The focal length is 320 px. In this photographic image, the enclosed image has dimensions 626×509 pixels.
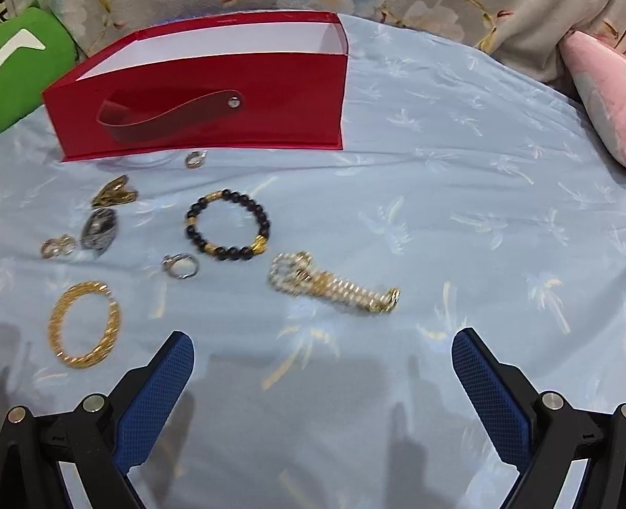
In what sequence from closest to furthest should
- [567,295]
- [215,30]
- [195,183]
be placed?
1. [567,295]
2. [195,183]
3. [215,30]

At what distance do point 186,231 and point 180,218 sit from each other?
20mm

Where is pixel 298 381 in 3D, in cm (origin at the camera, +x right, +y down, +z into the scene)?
(-0.8, 6.4, 15.3)

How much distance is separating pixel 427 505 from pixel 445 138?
0.330 meters

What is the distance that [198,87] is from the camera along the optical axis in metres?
0.238

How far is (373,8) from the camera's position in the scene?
47.8cm

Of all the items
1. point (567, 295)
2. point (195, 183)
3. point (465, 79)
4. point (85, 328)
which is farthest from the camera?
point (465, 79)

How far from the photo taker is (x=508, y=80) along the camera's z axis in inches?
17.02

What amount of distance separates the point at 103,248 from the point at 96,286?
3.6cm

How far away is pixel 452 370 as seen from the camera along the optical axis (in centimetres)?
15.5

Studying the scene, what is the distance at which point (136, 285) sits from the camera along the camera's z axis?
18.5 cm

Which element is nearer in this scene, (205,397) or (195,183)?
(205,397)

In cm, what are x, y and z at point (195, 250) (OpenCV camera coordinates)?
(-7.9, -0.3, 20.5)

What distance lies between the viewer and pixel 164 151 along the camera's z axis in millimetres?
281

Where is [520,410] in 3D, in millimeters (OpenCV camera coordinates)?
(52, 40, 63)

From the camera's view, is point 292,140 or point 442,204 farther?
point 292,140

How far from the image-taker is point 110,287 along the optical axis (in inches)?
7.21

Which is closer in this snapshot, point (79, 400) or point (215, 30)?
point (79, 400)

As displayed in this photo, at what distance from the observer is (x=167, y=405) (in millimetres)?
87

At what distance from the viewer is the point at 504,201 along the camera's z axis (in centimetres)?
24.8

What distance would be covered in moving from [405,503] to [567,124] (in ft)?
1.937

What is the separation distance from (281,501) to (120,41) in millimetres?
554

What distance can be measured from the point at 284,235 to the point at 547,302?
19.2 cm
